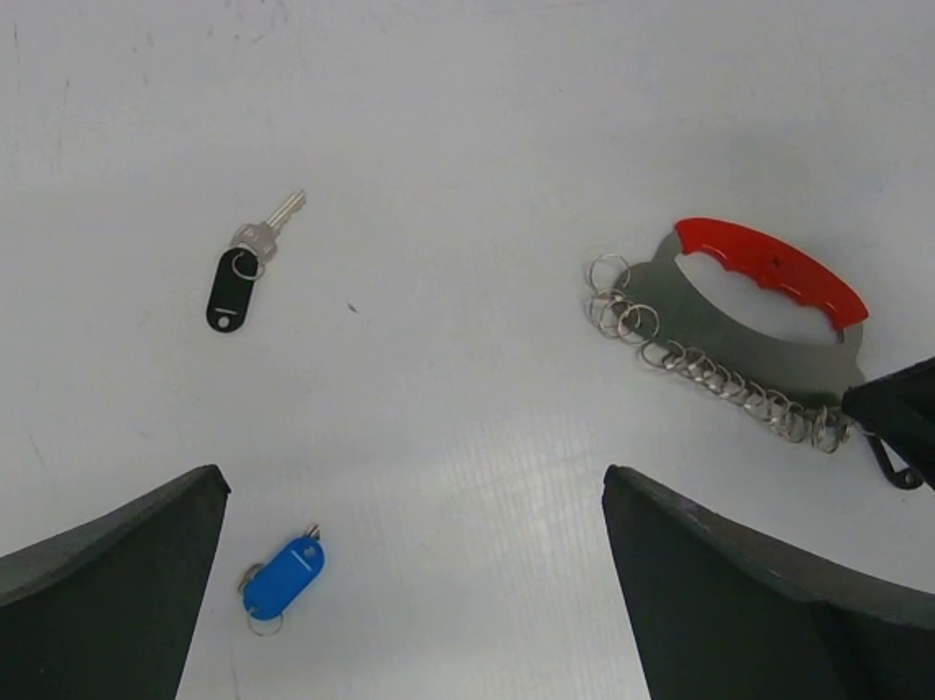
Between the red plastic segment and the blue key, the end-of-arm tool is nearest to the blue key.
